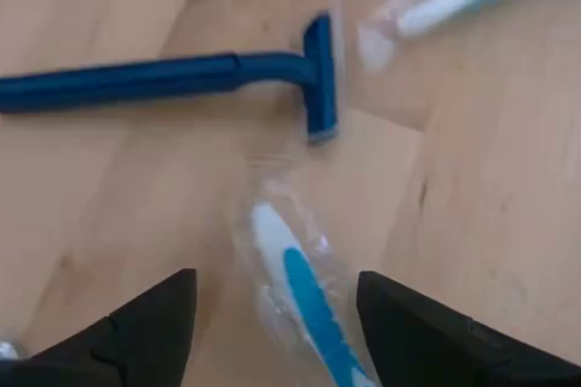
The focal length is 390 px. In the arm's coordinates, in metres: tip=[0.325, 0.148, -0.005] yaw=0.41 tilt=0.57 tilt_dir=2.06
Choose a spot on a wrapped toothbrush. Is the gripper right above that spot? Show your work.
Wrapped toothbrush: at (314, 304)
Where the gripper would land: (285, 284)
Error right in the image: about 0.008 m
Error up in the image: about -0.006 m
Image right, in the arm's axes = (cos(yaw), sin(yaw)) = (cos(0.41), sin(0.41)) = (0.917, 0.399)
Image up, in the arm's axes = (-sin(yaw), cos(yaw)) = (-0.399, 0.917)
Move = error right * image right + error up * image up = 0.008 * (0.917, 0.399) + (-0.006) * (-0.399, 0.917) = (0.010, -0.002) m
Goal = tip + move = (0.325, 0.148) + (0.010, -0.002) = (0.335, 0.146) m
Distance to move = sqrt(0.010^2 + (-0.002)^2) = 0.010 m
Lined up (within 0.02 m)? 0.010 < 0.02, so yes
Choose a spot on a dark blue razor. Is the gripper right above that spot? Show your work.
Dark blue razor: at (162, 82)
Where the gripper would land: (285, 284)
Error right in the image: about -0.035 m
Error up in the image: about 0.060 m
Image right, in the arm's axes = (cos(yaw), sin(yaw)) = (cos(0.41), sin(0.41)) = (0.917, 0.399)
Image up, in the arm's axes = (-sin(yaw), cos(yaw)) = (-0.399, 0.917)
Move = error right * image right + error up * image up = -0.035 * (0.917, 0.399) + 0.060 * (-0.399, 0.917) = (-0.056, 0.041) m
Goal = tip + move = (0.325, 0.148) + (-0.056, 0.041) = (0.269, 0.189) m
Distance to move = sqrt((-0.056)^2 + 0.041^2) = 0.069 m
Lined up (within 0.02 m)? 0.069 >= 0.02, so no
